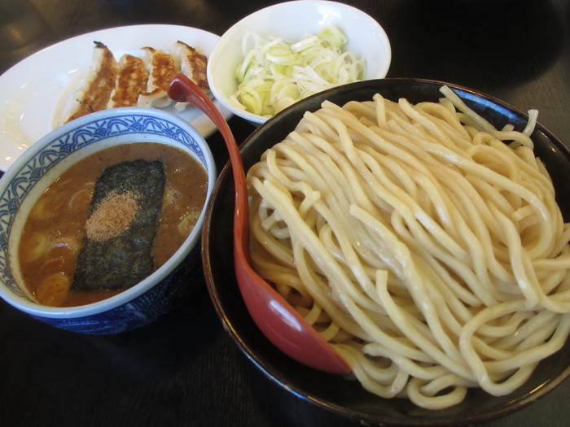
Operator: What is the depth value of the nori seaweed sheet?
A. 11.6 inches B. 23.0 inches C. 45.8 inches
Robot: A. 11.6 inches
Operator: which one is more distant the dumpling at (95, 84) or the red spoon
A. the red spoon B. the dumpling
Robot: B. the dumpling
Operator: Is the spot at pixel (557, 100) in front of the spot at pixel (181, 263), as seen from the camera?
A. No B. Yes
Robot: A. No
